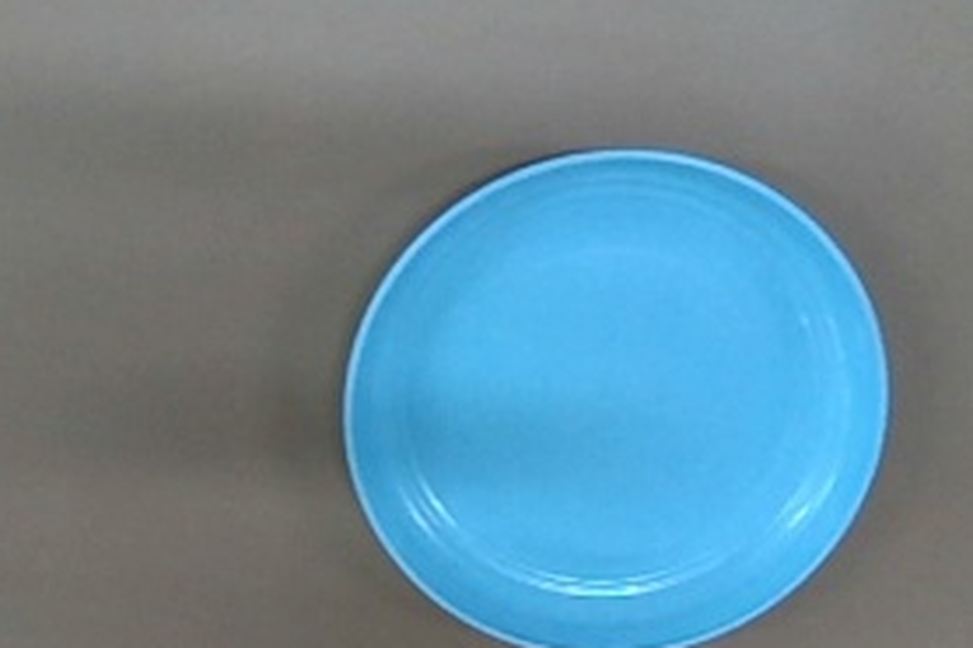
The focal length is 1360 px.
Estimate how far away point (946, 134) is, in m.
0.483
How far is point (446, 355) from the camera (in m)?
0.505
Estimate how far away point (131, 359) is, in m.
0.514
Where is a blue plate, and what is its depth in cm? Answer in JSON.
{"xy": [617, 369], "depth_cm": 50.8}
